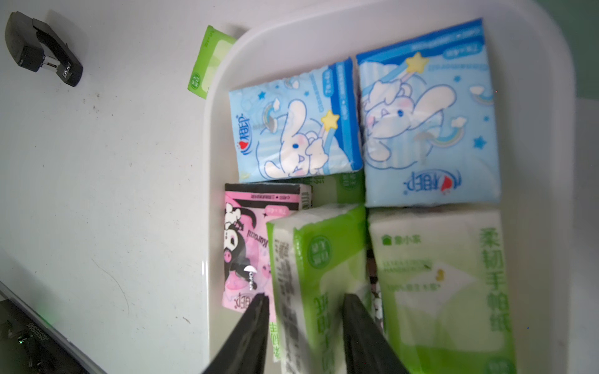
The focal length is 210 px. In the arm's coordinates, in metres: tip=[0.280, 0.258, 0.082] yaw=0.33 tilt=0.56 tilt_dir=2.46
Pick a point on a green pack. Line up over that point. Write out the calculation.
Green pack: at (324, 259)
Going straight down, the gripper lands at: (301, 305)
Error right in the picture ≈ 0.013 m
Error up in the picture ≈ 0.025 m
Picture right, in the arm's axes = (cos(yaw), sin(yaw)) = (cos(0.33), sin(0.33)) = (0.946, 0.324)
Picture up, in the arm's axes = (-sin(yaw), cos(yaw)) = (-0.324, 0.946)
Move = error right × picture right + error up × picture up = 0.013 × (0.946, 0.324) + 0.025 × (-0.324, 0.946) = (0.004, 0.028) m
Target = tip + move = (0.280, 0.258) + (0.004, 0.028) = (0.284, 0.286) m
Length of the move = √(0.004² + 0.028²) = 0.028 m
Lined up before moving (within 0.02 m)? 0.028 ≥ 0.02, so no
